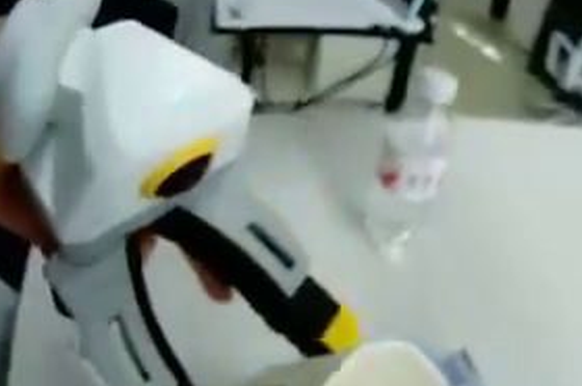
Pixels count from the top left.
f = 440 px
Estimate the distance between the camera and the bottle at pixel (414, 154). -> around 0.356 metres
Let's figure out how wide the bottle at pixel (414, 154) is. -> around 0.058 metres
